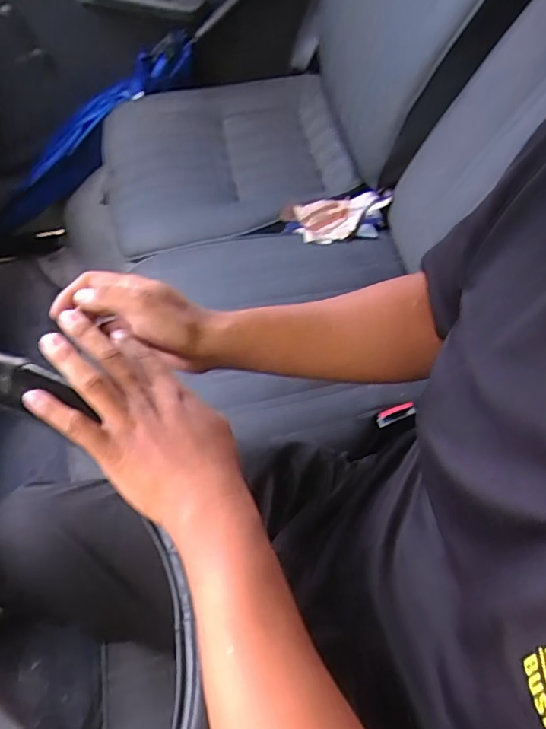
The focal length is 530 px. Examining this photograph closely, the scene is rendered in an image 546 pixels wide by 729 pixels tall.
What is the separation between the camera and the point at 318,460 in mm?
545

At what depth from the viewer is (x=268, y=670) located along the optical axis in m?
0.278

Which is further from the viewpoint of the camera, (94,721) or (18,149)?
(18,149)

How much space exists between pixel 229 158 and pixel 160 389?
0.733 meters

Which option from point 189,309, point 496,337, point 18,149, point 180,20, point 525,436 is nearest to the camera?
point 525,436

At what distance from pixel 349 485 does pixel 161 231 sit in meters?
0.565

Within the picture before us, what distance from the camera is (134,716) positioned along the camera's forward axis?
527 millimetres

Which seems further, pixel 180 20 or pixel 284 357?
pixel 180 20

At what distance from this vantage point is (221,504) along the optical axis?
33.9 centimetres

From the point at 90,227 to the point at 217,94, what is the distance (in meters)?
0.389

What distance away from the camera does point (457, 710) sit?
0.931ft

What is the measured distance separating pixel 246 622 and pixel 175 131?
37.65 inches

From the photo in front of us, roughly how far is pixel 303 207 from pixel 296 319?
449 mm

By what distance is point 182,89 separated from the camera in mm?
1082

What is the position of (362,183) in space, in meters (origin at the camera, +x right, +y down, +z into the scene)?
(0.152, -0.307, 0.897)

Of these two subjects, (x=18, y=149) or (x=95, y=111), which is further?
(x=18, y=149)

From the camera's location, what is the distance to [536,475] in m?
0.250

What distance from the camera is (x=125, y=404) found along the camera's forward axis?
1.240 ft

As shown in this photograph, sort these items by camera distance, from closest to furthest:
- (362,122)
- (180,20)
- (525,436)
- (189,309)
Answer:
(525,436) < (189,309) < (362,122) < (180,20)

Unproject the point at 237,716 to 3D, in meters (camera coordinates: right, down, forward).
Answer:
(-0.018, 0.177, 0.266)

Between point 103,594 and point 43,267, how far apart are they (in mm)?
995

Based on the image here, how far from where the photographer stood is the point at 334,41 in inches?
37.07

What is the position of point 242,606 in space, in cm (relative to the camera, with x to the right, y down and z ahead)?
(-1.8, 13.8, 30.1)
